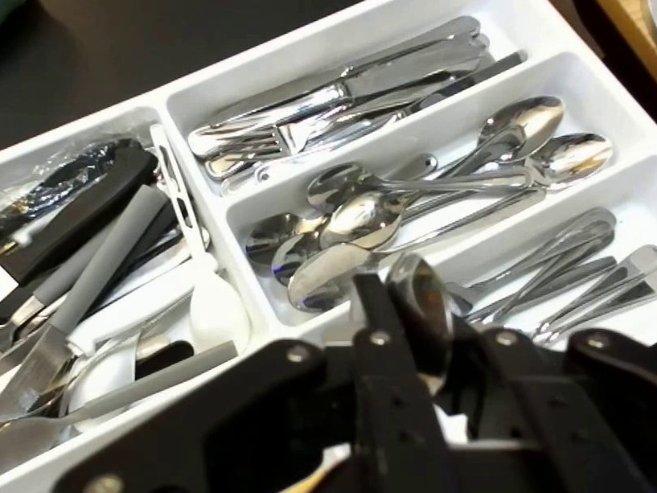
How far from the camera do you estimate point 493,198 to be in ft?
1.37

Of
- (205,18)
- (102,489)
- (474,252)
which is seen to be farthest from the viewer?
(205,18)

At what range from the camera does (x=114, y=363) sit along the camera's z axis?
1.119 ft

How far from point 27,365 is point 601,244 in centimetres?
36.8

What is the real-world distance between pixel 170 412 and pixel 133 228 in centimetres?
27.7

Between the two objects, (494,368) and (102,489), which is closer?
(102,489)

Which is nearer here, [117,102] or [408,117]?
[408,117]

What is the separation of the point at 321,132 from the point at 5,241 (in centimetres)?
21.9

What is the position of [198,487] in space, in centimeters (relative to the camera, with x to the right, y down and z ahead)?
(-1.9, 3.6, 8.5)

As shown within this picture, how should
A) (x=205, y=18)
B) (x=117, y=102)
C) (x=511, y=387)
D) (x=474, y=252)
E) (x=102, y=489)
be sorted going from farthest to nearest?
(x=205, y=18)
(x=117, y=102)
(x=474, y=252)
(x=511, y=387)
(x=102, y=489)

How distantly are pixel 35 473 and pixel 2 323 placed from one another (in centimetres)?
9.4

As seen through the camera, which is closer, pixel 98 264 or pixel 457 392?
pixel 457 392

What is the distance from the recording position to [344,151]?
15.02 inches

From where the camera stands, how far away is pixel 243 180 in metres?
0.40

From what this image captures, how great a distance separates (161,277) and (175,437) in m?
0.28

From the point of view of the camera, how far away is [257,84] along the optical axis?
16.46 inches

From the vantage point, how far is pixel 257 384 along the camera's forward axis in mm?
110

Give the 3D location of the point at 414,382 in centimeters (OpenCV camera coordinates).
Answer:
(1.5, 2.4, 10.5)

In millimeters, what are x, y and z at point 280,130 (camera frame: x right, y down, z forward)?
(-34, -81, 416)

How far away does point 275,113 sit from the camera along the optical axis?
16.53 inches

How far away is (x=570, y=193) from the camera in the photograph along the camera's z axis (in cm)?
38.5

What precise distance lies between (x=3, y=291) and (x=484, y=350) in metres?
0.31

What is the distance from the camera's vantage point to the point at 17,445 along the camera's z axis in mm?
304
